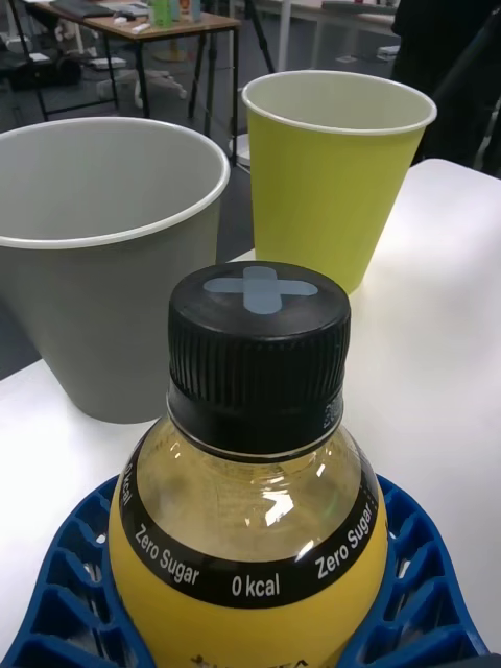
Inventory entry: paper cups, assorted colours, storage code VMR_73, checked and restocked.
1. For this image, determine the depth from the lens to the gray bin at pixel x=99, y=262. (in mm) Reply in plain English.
That's 247mm.
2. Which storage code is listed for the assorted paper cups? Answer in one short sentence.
The storage code for the paper cups is VMR_73.
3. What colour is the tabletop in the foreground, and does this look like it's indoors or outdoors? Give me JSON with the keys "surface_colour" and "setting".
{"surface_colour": "white", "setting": "indoors"}
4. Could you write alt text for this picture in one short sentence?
A close-up of a drink bottle held by a blue gripper, with two empty-looking cups behind it.
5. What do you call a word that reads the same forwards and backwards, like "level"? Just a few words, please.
A palindrome
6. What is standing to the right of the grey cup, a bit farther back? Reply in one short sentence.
A yellow-green cup stands to the right of the grey one.
